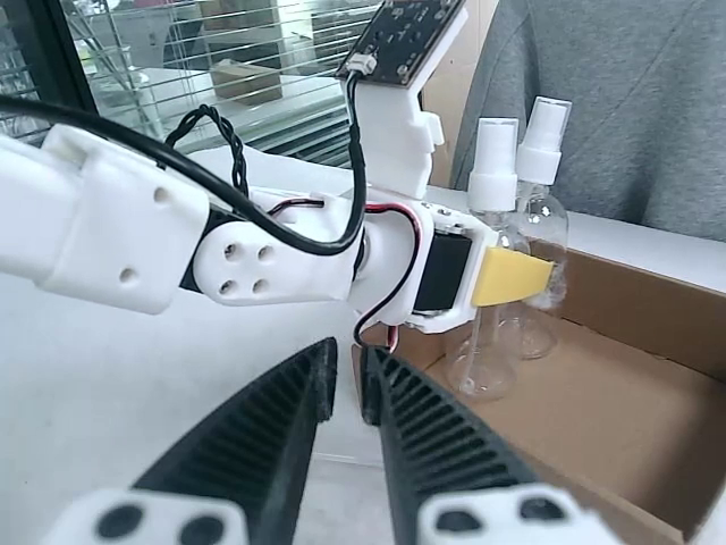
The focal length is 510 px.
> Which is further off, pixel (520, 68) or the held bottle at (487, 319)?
pixel (520, 68)
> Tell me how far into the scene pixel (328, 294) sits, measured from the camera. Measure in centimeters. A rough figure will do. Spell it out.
seventeen centimetres
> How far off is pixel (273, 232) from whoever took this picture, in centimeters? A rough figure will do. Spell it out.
fourteen centimetres
